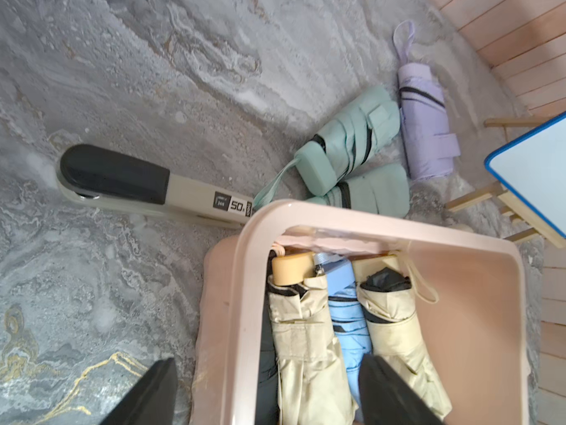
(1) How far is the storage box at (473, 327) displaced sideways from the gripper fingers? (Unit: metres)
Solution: 0.208 m to the right.
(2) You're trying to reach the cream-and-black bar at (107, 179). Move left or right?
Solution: Left.
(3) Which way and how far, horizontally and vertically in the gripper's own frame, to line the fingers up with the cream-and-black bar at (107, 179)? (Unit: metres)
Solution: 0.103 m to the left, then 0.023 m up.
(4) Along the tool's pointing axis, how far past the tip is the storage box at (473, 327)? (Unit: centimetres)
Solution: Approximately 13.9 cm.
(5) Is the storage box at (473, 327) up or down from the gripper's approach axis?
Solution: Down.
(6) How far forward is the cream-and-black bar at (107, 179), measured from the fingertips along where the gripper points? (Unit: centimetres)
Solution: Approximately 10.5 cm.
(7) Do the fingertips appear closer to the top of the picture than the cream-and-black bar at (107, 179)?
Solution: No.
